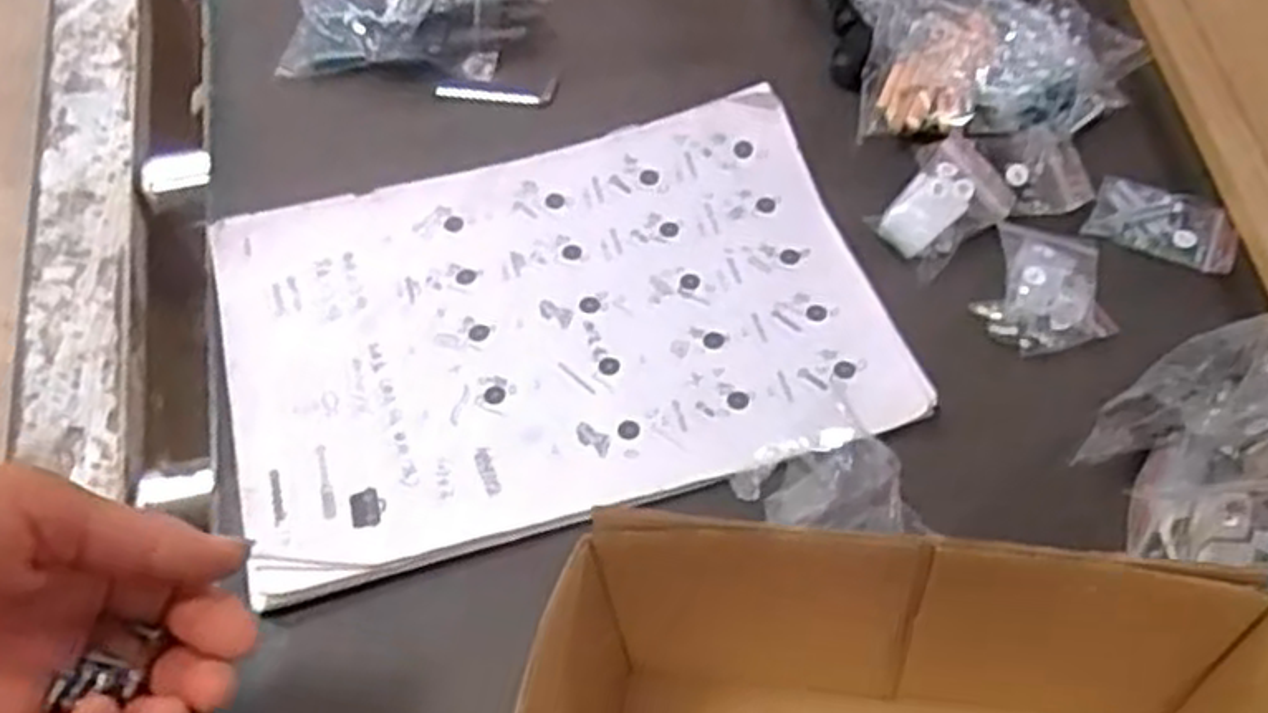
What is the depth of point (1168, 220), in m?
0.52
